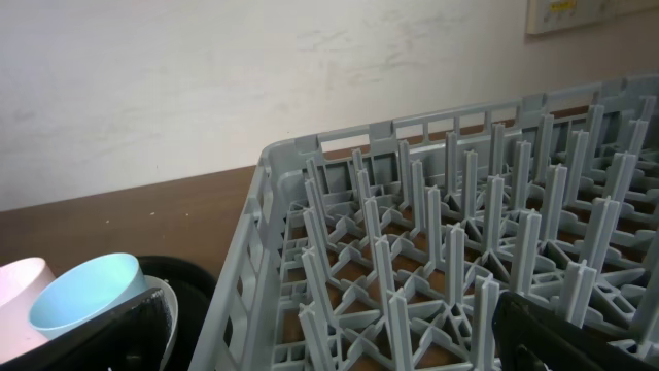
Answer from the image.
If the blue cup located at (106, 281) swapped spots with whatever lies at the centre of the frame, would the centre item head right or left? left
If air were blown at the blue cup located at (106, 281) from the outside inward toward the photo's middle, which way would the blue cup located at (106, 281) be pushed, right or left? right
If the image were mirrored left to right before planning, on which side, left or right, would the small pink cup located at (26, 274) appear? right
